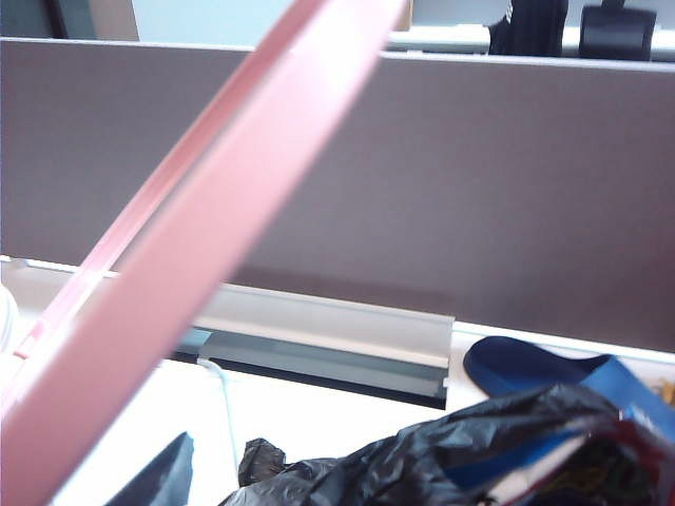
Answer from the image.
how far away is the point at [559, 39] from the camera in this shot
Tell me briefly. About 248.7cm.
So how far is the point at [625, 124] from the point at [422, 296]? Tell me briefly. Estimated: 30.0cm.
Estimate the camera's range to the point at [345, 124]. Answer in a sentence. I'd say 53.1cm.
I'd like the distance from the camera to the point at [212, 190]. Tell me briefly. Roughly 7.0cm from the viewpoint.
